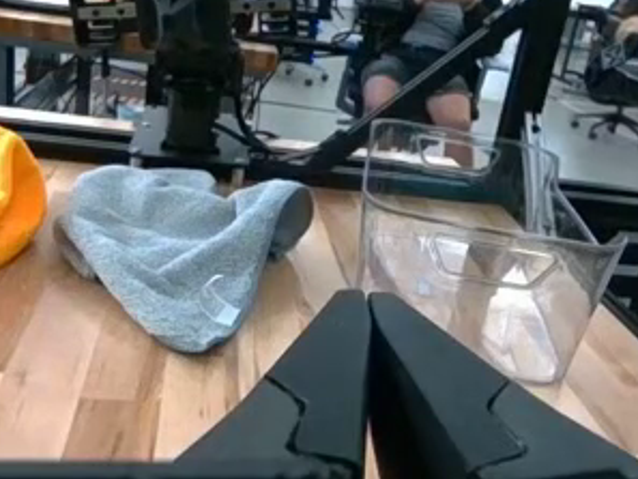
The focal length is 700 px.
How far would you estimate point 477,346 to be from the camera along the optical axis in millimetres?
459

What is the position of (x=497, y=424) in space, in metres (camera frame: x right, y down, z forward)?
(0.016, 0.017, 0.065)

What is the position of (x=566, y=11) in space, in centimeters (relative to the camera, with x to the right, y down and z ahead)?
(25.8, -23.9, 71.8)

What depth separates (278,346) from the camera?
45.8 cm

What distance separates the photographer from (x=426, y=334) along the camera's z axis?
3.45 inches

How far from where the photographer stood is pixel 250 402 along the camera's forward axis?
0.070m

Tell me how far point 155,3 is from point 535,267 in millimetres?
379

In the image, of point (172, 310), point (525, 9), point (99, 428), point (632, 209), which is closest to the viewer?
point (99, 428)

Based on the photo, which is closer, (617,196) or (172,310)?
(172,310)

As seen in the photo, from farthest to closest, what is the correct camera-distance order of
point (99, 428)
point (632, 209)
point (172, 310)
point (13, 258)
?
point (632, 209), point (13, 258), point (172, 310), point (99, 428)

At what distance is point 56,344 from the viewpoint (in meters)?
0.422

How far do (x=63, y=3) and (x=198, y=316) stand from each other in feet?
5.322

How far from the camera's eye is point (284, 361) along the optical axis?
0.260 ft

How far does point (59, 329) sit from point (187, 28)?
0.953ft

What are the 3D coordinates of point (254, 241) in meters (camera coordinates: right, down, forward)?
(-0.047, 0.001, 0.502)

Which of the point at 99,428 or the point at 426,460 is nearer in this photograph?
the point at 426,460

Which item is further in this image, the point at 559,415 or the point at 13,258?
the point at 13,258

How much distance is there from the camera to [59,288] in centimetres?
48.1

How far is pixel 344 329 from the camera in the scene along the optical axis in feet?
0.290

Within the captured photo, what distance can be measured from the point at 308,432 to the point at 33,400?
35.0 centimetres

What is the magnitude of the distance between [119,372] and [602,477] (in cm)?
39.5

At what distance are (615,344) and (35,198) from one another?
0.447 meters

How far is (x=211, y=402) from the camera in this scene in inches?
15.56
